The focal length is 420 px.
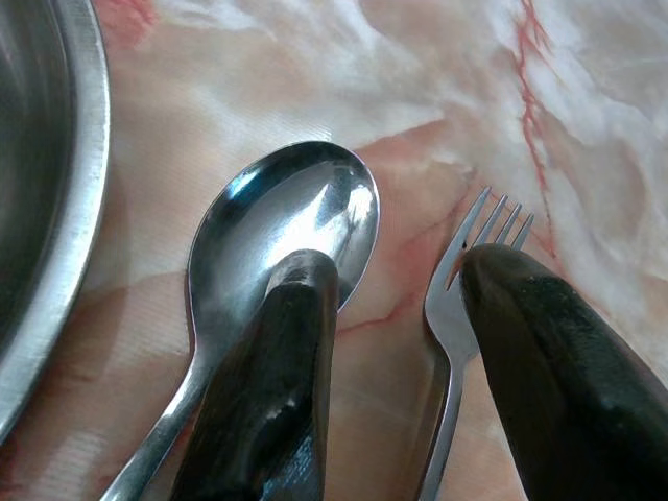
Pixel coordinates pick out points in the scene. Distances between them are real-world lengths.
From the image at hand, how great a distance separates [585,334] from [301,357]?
43mm

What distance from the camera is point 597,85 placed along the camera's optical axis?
0.730ft

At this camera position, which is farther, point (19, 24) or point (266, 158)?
point (266, 158)

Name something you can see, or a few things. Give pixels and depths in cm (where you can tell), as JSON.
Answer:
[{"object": "spoon", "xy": [277, 251], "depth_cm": 11.4}, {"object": "fork", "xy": [459, 312]}]

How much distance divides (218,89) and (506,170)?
11.4 cm

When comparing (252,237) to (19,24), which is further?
(252,237)

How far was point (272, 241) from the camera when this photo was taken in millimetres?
115

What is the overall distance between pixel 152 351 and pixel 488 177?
132 mm

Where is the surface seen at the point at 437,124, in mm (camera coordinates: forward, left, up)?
(160, -40, 48)

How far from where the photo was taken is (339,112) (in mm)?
142

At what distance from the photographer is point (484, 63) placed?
0.612 ft

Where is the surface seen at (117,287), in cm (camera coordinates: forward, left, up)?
(9.6, 5.0, -0.9)

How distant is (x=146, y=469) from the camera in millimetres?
86

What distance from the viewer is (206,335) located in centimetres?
9.9

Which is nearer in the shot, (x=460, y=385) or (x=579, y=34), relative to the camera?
(x=460, y=385)

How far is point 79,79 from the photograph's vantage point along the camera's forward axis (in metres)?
0.074

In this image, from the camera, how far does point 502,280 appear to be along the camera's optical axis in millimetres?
80

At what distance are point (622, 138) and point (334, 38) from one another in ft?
0.537
